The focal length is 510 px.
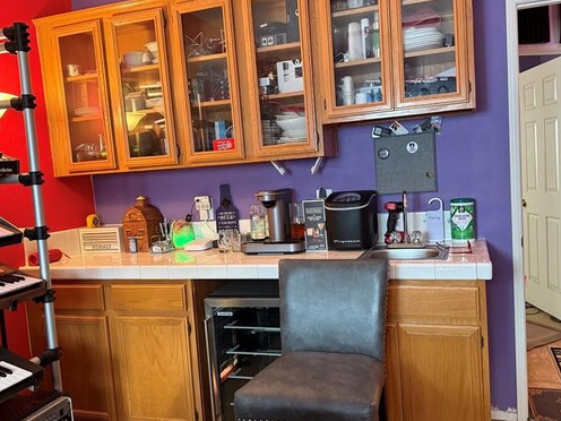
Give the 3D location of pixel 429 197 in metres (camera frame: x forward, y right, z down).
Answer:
(2.70, 0.79, -0.07)

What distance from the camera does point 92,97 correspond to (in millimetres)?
3014

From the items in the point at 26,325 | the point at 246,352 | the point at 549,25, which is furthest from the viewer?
the point at 549,25

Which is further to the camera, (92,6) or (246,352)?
(92,6)

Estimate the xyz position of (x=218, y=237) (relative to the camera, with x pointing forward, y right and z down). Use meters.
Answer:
(3.00, -0.36, 0.16)

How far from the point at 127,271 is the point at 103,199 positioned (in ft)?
3.32

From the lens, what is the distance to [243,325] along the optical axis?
2.42 metres

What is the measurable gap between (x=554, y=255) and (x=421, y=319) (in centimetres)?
241

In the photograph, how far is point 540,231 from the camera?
4.13 metres

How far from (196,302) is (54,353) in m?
0.64

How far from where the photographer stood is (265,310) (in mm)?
2354

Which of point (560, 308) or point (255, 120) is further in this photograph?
point (560, 308)

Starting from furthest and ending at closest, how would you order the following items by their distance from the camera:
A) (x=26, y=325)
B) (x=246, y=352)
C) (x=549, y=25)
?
(x=549, y=25), (x=26, y=325), (x=246, y=352)

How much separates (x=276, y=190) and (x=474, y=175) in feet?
3.40

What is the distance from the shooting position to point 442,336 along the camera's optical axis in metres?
2.07

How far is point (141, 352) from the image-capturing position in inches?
100

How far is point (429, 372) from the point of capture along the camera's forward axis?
2107 millimetres

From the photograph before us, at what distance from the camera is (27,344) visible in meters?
2.89

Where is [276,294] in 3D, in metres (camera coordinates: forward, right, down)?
(2.32, -0.02, 0.38)

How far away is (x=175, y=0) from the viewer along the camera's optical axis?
274cm

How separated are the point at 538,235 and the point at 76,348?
356 cm

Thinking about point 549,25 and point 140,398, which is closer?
point 140,398

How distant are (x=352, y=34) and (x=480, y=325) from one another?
148 centimetres
